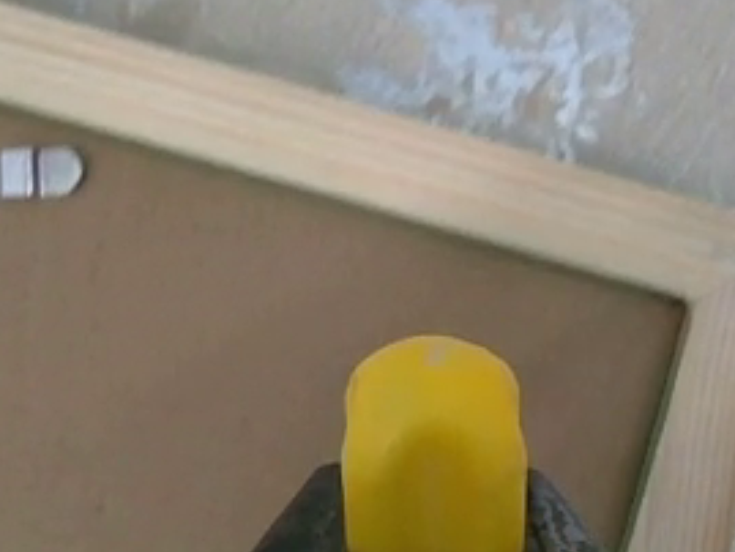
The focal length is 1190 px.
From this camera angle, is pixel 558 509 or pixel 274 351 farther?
pixel 274 351

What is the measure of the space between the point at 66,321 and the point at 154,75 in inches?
1.68

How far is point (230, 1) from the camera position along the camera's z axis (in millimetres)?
208

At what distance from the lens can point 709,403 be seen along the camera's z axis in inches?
7.17

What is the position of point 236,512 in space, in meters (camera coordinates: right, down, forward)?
(-0.021, 0.038, 0.194)

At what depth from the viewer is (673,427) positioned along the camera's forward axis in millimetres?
184

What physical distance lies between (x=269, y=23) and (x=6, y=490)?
0.293 feet

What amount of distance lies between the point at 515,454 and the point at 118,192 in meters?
0.11

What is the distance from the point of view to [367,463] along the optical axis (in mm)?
104

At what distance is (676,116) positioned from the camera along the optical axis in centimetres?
20.0

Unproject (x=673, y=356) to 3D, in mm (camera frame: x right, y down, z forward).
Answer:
(50, 13, 189)

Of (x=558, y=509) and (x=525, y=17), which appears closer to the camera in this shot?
(x=558, y=509)

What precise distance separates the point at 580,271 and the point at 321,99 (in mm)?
50

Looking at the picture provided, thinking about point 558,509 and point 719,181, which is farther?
point 719,181

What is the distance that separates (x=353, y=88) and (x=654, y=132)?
0.171ft

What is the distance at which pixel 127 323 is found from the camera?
0.20m

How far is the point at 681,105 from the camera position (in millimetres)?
201

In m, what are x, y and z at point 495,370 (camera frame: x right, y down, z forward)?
(0.012, 0.009, 0.109)

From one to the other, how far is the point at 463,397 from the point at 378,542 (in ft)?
0.05

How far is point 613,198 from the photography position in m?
0.18

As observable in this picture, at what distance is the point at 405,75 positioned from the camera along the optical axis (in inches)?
8.06
